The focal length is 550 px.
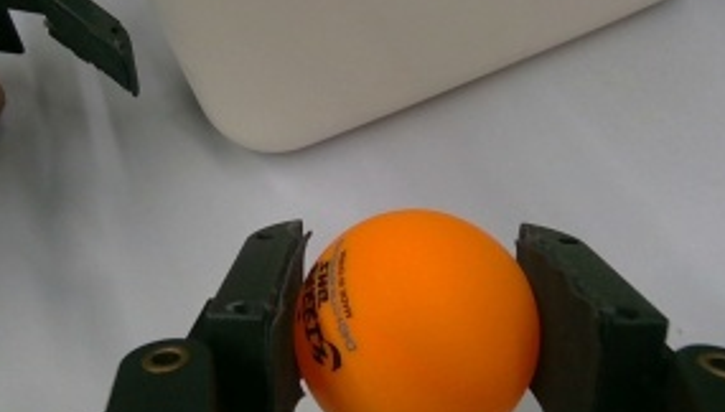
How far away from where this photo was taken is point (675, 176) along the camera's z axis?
21.9cm

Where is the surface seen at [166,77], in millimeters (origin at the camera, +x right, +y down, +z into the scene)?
(-97, -63, 273)

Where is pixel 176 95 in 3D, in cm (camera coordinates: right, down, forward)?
(-8.9, -5.3, 26.6)

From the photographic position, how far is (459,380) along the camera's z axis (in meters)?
0.07

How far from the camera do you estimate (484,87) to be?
25.3 centimetres

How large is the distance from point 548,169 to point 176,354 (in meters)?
0.19

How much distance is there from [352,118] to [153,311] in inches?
4.27

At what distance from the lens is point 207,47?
0.18m

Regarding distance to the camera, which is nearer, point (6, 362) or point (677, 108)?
point (6, 362)

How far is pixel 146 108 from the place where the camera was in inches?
10.35

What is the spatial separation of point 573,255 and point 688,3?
0.819ft

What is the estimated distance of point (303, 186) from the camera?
230 millimetres

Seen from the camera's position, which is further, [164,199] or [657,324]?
[164,199]

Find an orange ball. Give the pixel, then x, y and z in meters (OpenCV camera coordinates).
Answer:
(415, 329), at (0.007, 0.016, 0.072)

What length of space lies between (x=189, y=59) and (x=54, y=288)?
0.347 ft

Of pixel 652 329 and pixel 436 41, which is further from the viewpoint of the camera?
pixel 436 41

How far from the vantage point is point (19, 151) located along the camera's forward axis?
25.4cm

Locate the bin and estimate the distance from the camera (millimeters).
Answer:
[390,6], 190 millimeters

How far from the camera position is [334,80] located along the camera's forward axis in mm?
208
